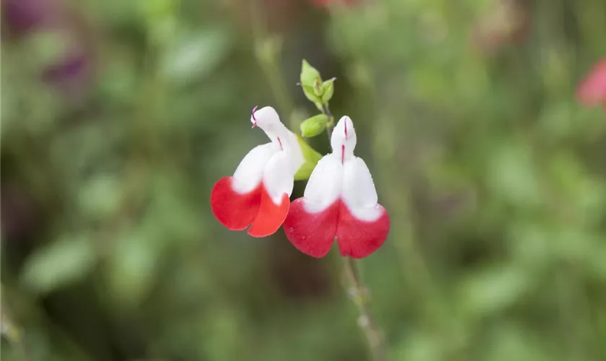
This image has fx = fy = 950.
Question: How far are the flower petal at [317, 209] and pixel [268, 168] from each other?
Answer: 1.6 cm

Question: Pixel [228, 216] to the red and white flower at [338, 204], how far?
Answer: 2.4 cm

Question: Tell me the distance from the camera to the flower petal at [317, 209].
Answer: 19.0 cm

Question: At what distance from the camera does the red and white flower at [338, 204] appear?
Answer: 19.2 cm

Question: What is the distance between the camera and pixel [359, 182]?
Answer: 19.2 cm

